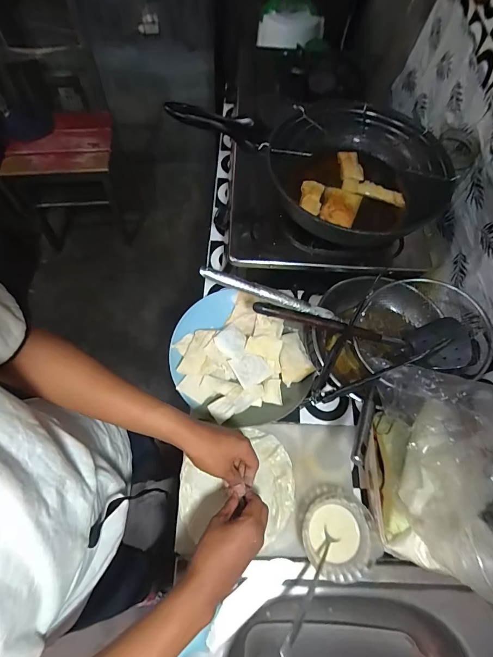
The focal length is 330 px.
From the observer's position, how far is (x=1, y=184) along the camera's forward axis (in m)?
1.298

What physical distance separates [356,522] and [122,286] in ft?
5.088

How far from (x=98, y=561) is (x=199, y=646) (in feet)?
0.581

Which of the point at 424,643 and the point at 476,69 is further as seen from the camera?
the point at 476,69

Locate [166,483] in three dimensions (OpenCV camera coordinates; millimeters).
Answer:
(-307, 593, 1261)

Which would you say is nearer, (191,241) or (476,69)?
(476,69)

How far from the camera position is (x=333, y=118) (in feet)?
2.058

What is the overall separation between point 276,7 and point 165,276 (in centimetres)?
123.3

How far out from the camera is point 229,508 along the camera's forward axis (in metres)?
0.442

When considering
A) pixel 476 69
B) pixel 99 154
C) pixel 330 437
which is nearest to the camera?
pixel 330 437

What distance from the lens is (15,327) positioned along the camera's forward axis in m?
0.311

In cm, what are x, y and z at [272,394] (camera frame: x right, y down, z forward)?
(4.6, 11.7, 58.5)

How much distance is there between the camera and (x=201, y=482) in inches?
21.61

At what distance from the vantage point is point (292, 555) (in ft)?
1.656

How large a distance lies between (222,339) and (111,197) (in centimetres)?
143.5

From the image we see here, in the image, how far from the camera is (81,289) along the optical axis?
162.8 cm

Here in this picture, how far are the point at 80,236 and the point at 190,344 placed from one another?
4.367 feet

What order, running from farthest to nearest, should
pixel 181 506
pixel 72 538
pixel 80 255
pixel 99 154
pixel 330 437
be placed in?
pixel 80 255 → pixel 99 154 → pixel 330 437 → pixel 181 506 → pixel 72 538

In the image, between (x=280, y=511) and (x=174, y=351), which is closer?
(x=280, y=511)

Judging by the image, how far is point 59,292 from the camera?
1.582 m

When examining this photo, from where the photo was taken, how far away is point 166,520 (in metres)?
1.236

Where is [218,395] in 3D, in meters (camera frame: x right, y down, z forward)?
(-0.049, 0.119, 0.582)

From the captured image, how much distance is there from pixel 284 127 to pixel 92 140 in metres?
1.184
